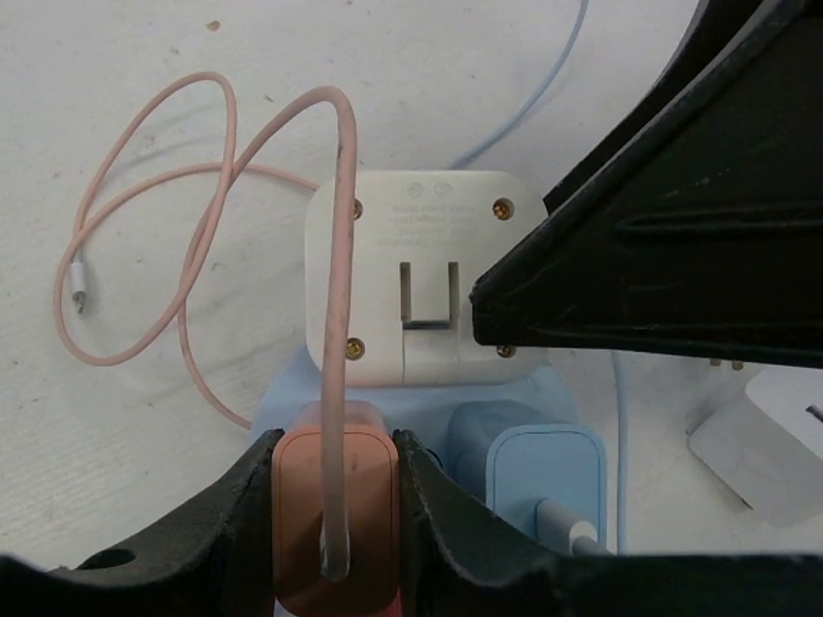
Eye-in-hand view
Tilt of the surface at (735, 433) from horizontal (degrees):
90 deg
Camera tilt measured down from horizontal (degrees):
69 deg
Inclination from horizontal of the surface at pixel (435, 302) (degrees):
14 deg
